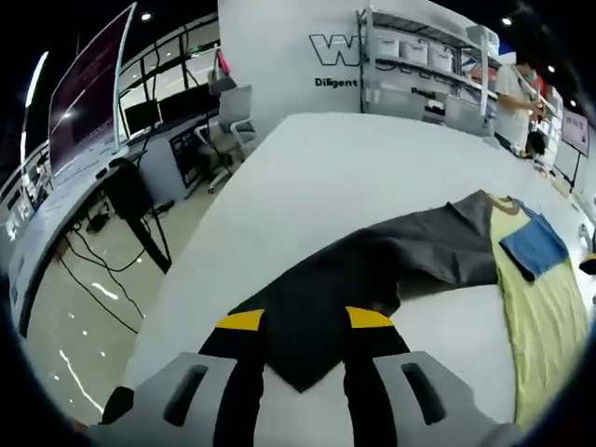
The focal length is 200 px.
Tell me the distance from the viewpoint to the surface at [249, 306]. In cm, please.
About 17.6 centimetres

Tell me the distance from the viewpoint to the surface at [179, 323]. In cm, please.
About 17.0 centimetres

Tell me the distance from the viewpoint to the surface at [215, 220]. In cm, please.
About 30.6 centimetres

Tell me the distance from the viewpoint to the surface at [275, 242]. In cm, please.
About 24.0 centimetres

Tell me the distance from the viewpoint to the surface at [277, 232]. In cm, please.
About 25.3 centimetres

